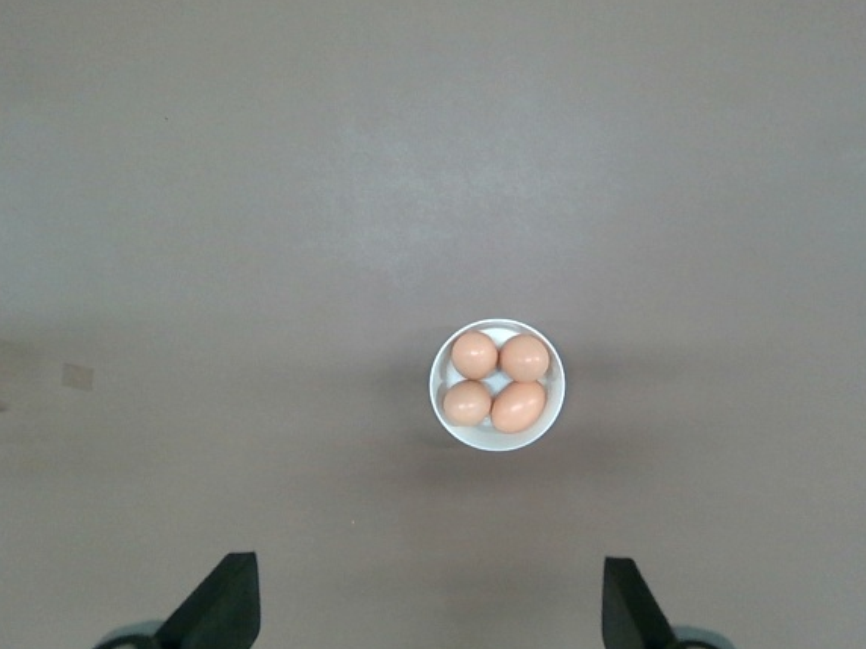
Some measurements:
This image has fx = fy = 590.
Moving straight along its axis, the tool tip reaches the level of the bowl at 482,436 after 367 millimeters.
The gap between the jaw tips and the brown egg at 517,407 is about 351 millimeters.
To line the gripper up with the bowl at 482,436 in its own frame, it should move 21 millimeters right and 56 millimeters down.
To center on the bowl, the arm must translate right.
